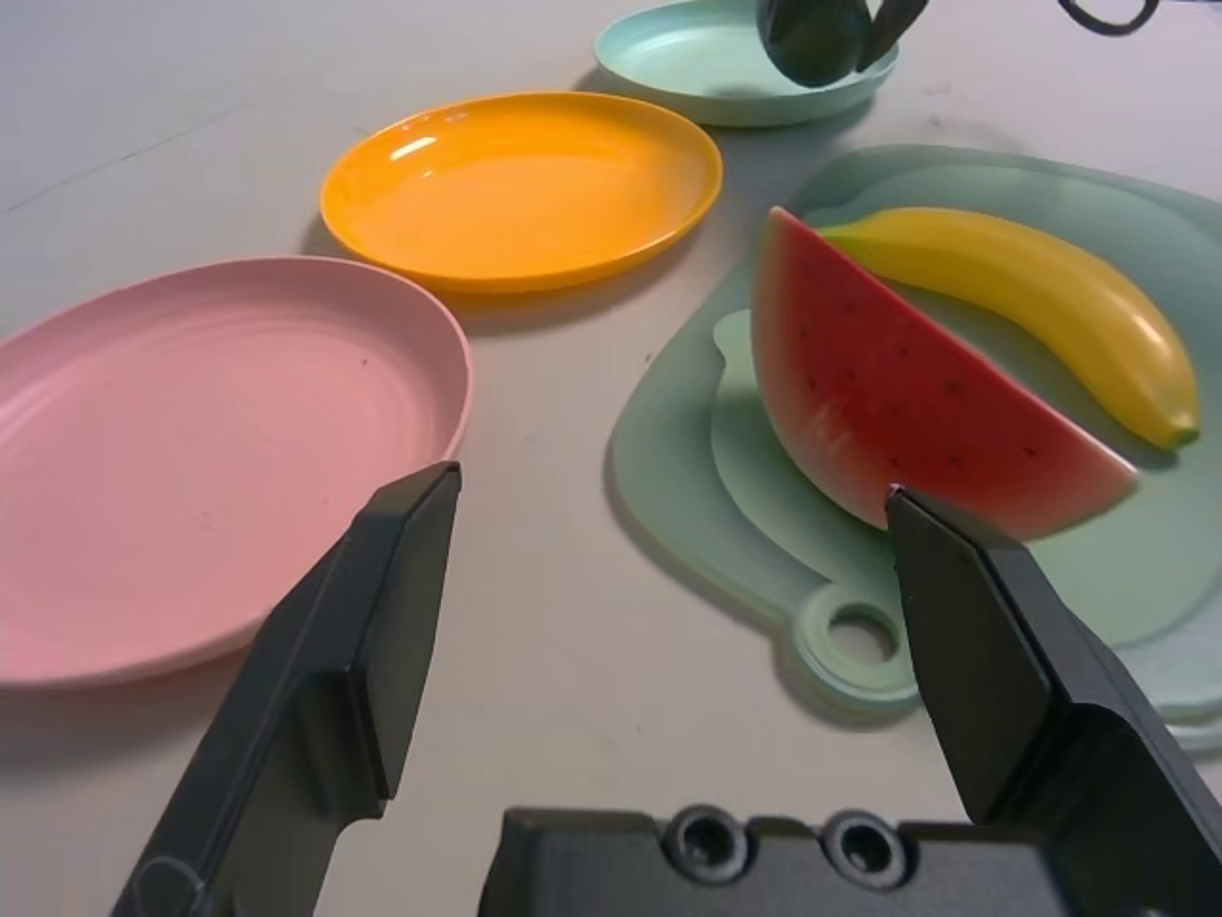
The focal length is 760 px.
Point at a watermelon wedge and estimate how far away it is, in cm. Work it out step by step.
Pixel: (881, 402)
Opposite edges: (753, 314), (1050, 532)
Apparent size = sqrt((1050 - 753)**2 + (532 - 314)**2) = 368 px
Actual size ~ 11.3 cm
Distance from the camera = focal length * actual size / apparent size = 760 * 11.3 / 368 = 23.3 cm
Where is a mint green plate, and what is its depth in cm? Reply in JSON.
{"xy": [707, 482], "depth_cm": 25.8}
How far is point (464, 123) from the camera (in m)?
0.448
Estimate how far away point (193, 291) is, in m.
0.324
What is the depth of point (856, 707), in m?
0.201
